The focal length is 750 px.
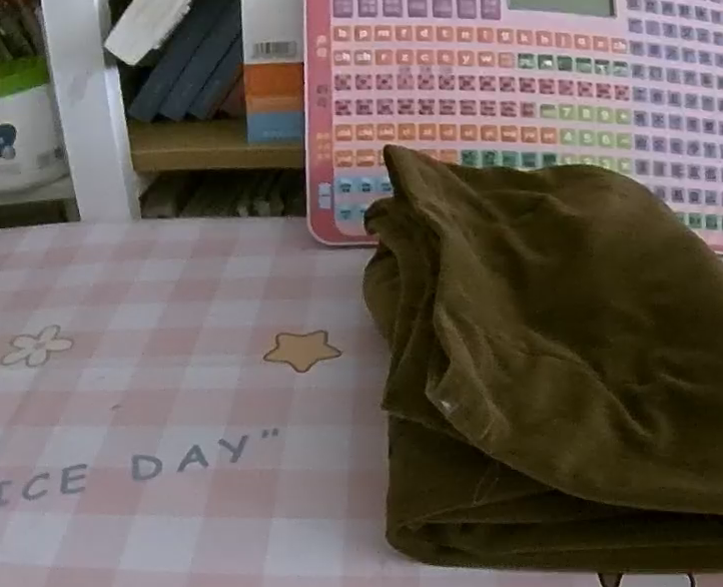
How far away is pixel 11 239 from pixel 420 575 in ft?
1.278

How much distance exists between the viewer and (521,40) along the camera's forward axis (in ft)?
1.431

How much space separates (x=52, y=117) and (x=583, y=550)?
0.497 metres

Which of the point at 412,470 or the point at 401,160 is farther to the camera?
the point at 401,160

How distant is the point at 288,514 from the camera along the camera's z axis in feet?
0.850

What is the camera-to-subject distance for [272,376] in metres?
0.333

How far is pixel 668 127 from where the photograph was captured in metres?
0.440

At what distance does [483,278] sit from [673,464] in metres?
0.102

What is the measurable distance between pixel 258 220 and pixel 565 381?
0.920ft

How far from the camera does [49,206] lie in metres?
0.545

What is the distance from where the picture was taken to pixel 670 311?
0.274 meters

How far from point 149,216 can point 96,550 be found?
0.324 meters

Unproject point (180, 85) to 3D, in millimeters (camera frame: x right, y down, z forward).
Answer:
(-133, -160, 537)

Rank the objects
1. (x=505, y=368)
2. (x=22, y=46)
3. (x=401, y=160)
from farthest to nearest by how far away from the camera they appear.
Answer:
(x=22, y=46) > (x=401, y=160) > (x=505, y=368)

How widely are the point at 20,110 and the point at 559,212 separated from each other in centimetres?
41.8

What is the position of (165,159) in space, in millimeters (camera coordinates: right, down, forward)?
(-134, -97, 504)

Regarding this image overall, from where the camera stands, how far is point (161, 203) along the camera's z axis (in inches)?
21.08

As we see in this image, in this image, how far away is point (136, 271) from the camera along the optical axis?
42.8cm

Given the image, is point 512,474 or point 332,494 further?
point 332,494

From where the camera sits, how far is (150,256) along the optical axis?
0.444 m

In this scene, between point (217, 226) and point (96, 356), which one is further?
point (217, 226)

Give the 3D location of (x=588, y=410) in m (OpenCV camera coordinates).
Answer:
(0.075, 0.037, 0.238)

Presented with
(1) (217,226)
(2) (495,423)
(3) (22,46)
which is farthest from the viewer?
(3) (22,46)
